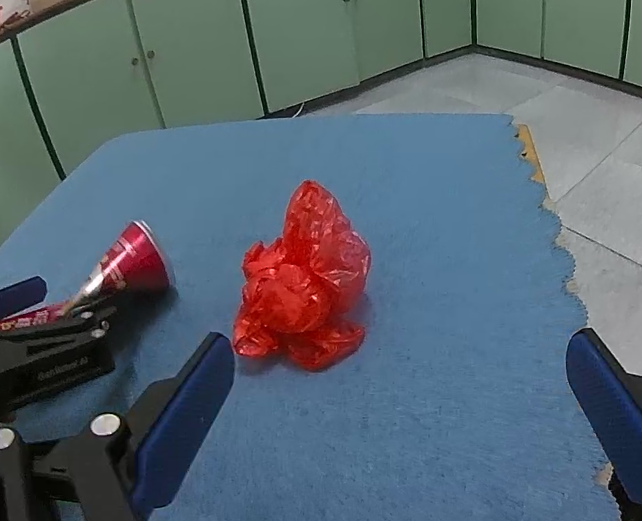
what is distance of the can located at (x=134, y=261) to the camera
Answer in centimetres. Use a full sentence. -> The can located at (x=134, y=261) sits 25.1 centimetres from the camera.
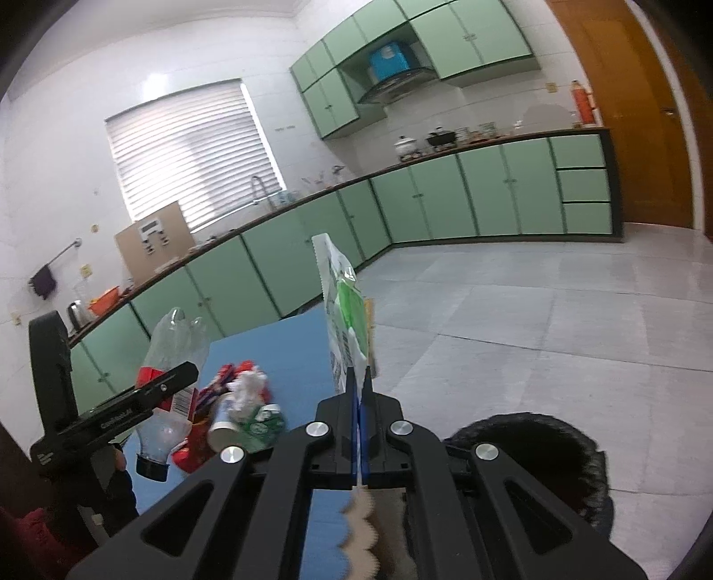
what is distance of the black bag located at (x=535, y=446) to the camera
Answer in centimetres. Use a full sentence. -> The black bag located at (x=535, y=446) sits 38.6 centimetres from the camera.
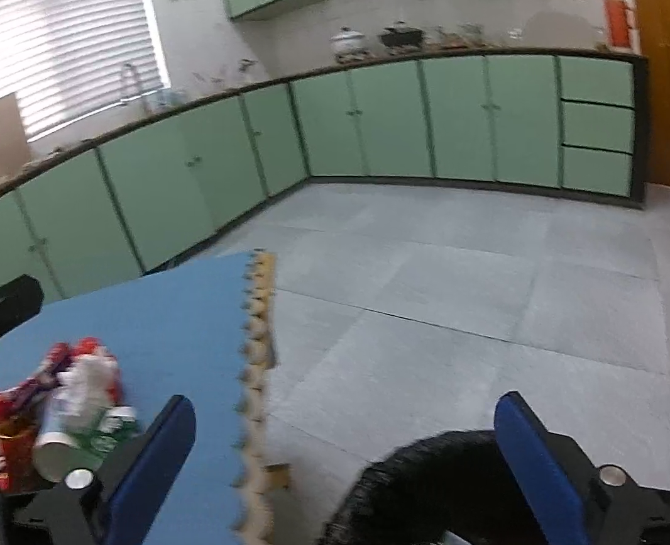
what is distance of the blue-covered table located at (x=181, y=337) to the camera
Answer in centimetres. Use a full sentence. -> The blue-covered table located at (x=181, y=337) sits 41.7 centimetres from the camera.
